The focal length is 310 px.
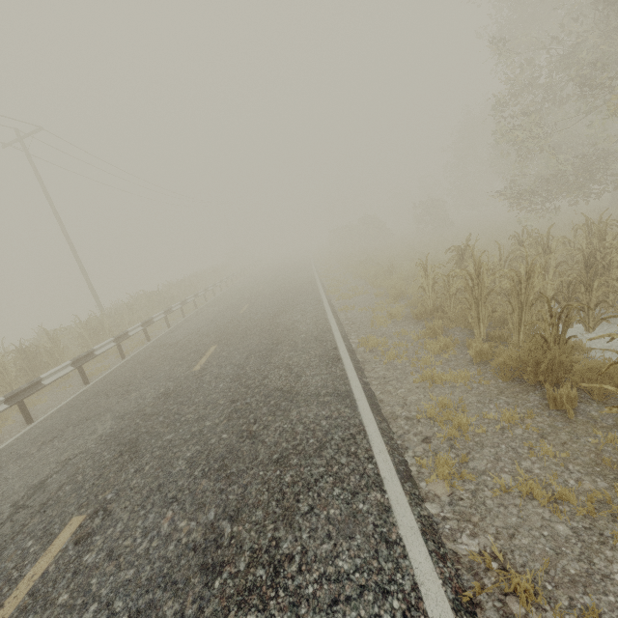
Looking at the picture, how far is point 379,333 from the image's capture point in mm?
7961

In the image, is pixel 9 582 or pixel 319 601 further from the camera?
pixel 9 582

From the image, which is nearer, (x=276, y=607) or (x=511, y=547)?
(x=276, y=607)

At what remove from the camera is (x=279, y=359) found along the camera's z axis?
714cm

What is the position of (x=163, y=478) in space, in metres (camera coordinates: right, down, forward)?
(-1.87, 2.18, 3.97)

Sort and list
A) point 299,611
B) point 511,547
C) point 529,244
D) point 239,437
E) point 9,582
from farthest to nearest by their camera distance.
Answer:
1. point 529,244
2. point 239,437
3. point 9,582
4. point 511,547
5. point 299,611

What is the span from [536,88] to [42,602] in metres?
19.5

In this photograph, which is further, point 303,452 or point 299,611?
point 303,452

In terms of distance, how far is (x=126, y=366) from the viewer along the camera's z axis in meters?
9.76

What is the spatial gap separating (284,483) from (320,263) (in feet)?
85.1

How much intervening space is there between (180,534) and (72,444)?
3.70m

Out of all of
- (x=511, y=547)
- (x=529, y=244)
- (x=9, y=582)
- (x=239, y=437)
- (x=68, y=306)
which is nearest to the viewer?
(x=511, y=547)

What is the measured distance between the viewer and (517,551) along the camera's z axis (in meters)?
2.51

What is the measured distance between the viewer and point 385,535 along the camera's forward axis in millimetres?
2713

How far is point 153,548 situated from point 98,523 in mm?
977

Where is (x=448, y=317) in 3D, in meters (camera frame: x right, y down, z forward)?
(3.46, 0.20, 7.65)

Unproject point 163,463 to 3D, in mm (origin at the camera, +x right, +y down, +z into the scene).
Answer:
(-2017, 2138, 4289)

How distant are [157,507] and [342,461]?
2.17m

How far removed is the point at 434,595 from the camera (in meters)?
2.23

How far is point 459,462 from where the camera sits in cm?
350

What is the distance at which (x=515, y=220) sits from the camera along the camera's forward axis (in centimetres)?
2177
